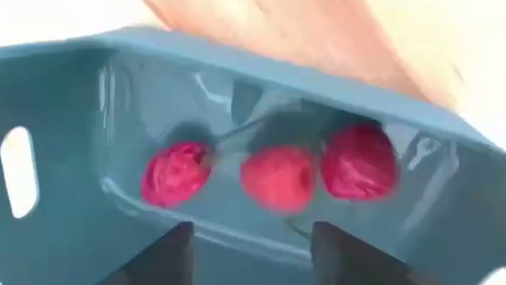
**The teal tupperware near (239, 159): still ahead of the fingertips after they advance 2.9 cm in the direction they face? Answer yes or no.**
yes

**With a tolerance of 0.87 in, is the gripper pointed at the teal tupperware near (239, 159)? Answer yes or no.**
yes

